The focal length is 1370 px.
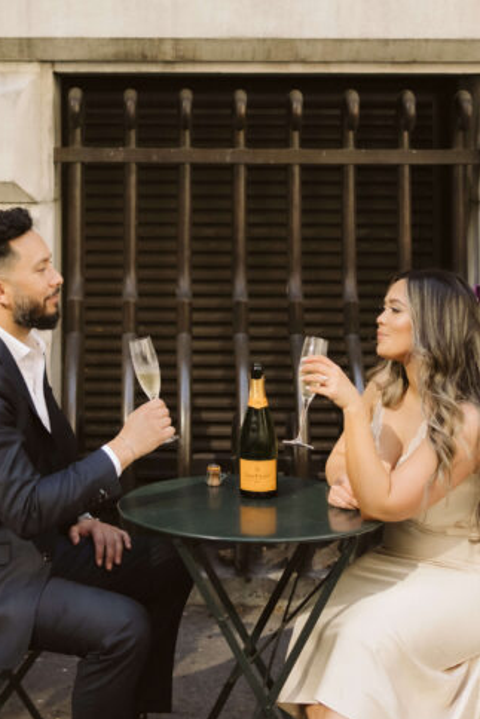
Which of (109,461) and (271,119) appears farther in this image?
(271,119)

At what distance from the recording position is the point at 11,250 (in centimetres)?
375

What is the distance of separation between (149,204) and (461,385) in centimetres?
275

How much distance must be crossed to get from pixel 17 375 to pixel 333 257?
255 centimetres

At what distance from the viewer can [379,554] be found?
148 inches

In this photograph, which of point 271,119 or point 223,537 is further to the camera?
point 271,119

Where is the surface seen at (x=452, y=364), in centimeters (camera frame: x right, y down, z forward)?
(54, 1, 352)

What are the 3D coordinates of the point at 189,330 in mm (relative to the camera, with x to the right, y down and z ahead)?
(-205, -119, 5572)

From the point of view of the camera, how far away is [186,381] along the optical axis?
5456 millimetres

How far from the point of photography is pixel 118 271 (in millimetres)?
6039

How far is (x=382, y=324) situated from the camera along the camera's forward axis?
12.0 feet

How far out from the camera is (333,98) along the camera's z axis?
591 centimetres

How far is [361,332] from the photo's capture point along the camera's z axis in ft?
19.7

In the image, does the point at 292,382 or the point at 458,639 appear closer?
the point at 458,639

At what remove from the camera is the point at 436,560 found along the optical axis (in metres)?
3.66

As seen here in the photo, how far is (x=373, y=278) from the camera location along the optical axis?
6039 mm

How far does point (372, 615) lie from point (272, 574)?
207 centimetres

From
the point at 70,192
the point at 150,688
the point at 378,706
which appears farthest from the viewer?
the point at 70,192

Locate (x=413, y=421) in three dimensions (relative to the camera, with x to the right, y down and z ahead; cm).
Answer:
(47, 16, 372)

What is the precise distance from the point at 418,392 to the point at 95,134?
2843mm

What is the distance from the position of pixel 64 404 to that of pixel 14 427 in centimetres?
189

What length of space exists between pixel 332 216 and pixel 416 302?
8.06 feet

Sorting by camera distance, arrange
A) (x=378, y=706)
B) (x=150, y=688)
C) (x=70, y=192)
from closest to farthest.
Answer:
1. (x=378, y=706)
2. (x=150, y=688)
3. (x=70, y=192)
